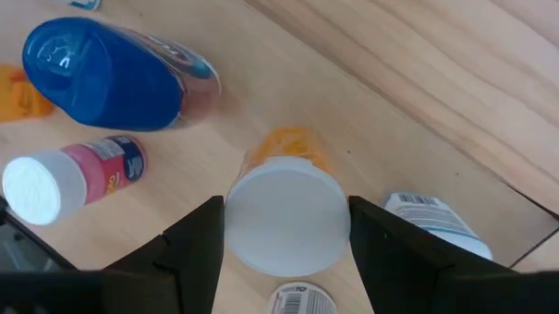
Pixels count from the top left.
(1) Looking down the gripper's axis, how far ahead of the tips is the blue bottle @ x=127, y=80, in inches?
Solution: Approximately 1.0 in.
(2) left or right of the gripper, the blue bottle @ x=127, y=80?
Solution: Left.
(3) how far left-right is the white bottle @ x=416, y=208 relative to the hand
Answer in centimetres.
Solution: Right: 7.3 cm.
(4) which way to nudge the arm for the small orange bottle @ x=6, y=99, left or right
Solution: Left.
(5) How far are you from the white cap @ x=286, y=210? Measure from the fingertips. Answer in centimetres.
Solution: Approximately 0.3 cm.
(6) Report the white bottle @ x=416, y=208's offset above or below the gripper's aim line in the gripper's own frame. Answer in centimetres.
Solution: Down: 2.6 cm.
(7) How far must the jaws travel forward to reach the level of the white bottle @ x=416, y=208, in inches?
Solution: Approximately 1.7 in.
